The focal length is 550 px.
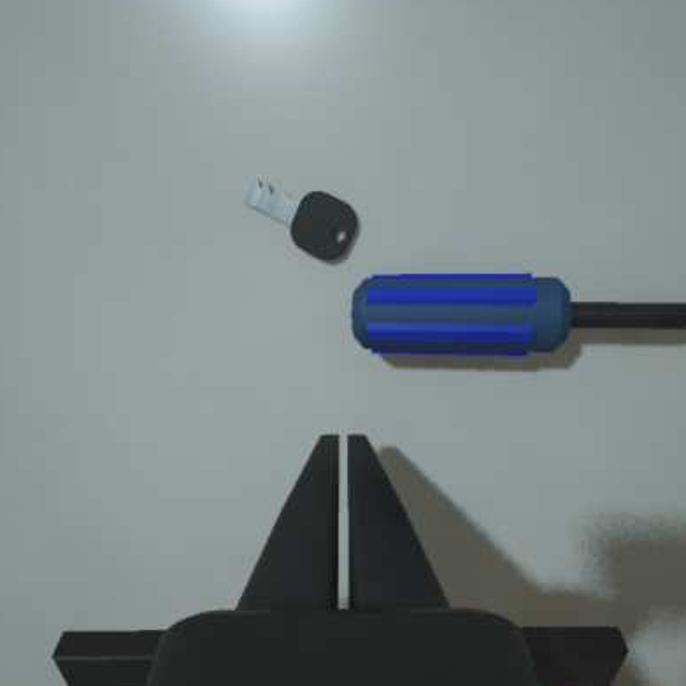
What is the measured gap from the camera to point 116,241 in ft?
0.62

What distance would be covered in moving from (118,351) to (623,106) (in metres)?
0.18

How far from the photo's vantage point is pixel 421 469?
183 millimetres

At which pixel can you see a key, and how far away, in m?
(307,218), 0.172 m

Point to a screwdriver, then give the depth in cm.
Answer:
[499,314], 14.8 cm

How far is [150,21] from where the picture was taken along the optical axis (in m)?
0.17

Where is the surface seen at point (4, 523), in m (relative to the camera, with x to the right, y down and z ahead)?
(-0.140, 0.075, 0.224)

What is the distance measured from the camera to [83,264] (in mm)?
194

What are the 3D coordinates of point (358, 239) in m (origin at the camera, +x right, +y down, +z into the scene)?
(0.005, -0.032, 0.173)

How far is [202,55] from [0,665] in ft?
0.88

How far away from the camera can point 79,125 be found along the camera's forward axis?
185mm

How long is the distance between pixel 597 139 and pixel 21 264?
192mm

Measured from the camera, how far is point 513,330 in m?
0.15

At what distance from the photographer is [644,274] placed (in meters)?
0.16

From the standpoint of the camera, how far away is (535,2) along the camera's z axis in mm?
153
